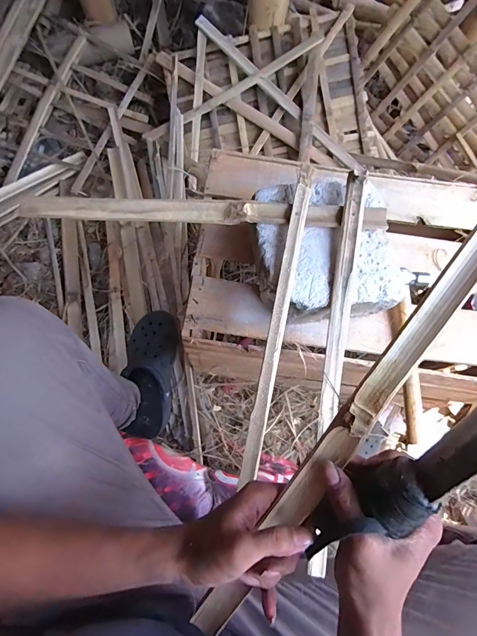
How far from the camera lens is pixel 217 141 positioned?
99.6 cm

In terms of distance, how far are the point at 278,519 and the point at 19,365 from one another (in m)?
0.291

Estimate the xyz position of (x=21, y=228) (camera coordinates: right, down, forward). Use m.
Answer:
(-0.585, -0.242, 0.959)

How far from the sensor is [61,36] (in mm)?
1077

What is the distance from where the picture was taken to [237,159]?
0.650m

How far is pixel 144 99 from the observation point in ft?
3.573

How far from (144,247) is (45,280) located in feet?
0.893

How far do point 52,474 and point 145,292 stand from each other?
555 mm

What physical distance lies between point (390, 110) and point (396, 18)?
0.735 ft

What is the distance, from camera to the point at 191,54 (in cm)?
98.9

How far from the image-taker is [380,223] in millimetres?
510

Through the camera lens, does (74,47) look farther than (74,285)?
Yes

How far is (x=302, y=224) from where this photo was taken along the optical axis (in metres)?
0.492

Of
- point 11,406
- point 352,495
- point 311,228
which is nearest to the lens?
point 352,495

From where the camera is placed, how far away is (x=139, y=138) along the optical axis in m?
1.071

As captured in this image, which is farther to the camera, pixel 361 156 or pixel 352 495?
pixel 361 156

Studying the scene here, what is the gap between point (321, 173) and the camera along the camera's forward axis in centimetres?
65.1

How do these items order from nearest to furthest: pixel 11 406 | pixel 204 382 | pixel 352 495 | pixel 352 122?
pixel 352 495 < pixel 11 406 < pixel 204 382 < pixel 352 122

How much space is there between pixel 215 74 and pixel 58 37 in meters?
0.522

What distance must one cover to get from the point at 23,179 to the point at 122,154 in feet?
0.936

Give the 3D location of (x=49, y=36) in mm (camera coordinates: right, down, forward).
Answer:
(-568, -848, 1069)

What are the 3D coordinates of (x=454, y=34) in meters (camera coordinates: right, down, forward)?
(0.537, -0.703, 0.882)

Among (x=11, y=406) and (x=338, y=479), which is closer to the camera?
(x=338, y=479)
